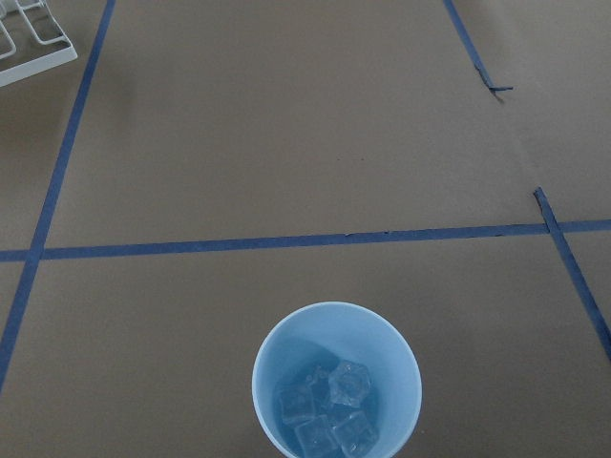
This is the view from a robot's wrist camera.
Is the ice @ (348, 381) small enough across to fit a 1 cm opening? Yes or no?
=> No.
